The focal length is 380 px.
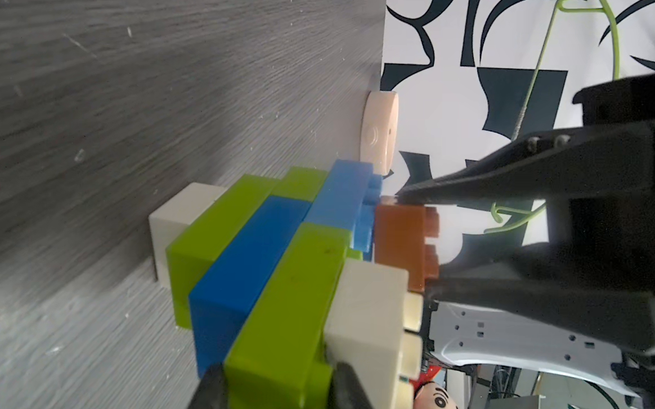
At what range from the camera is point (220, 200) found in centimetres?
14.4

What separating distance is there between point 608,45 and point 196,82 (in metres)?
0.711

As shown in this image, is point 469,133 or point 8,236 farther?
point 469,133

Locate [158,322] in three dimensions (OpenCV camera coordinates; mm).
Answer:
(-72, 46, 154)

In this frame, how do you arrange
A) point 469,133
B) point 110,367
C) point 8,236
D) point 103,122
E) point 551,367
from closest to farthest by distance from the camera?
point 8,236 → point 103,122 → point 110,367 → point 551,367 → point 469,133

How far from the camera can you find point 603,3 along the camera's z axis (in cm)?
59.7

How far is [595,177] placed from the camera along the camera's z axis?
14.0 centimetres

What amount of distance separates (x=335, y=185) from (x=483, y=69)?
25.03 inches

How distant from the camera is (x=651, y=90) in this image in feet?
0.501

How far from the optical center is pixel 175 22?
0.130 meters

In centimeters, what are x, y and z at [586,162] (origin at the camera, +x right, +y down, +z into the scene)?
(8.4, -1.4, 14.0)

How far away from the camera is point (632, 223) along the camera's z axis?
0.493ft

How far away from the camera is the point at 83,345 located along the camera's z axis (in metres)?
0.116

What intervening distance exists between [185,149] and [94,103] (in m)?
0.050

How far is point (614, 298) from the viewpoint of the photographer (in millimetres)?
143

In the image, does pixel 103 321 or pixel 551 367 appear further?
pixel 551 367

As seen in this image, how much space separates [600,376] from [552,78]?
1.495ft

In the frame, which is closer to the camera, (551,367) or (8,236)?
(8,236)

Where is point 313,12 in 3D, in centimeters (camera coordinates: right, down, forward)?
(-1.2, -13.8, 27.8)

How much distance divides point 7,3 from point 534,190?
164 mm

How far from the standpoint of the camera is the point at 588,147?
139 millimetres

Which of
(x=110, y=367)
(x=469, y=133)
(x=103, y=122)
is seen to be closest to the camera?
(x=103, y=122)

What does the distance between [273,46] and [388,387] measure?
0.184 meters
